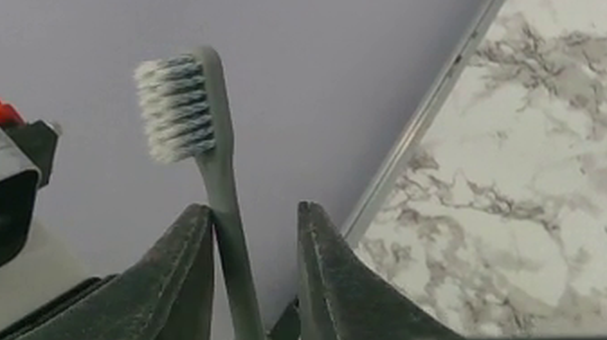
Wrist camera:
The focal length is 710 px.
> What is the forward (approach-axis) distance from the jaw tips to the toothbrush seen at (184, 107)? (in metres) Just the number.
0.026
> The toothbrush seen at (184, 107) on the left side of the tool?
Yes
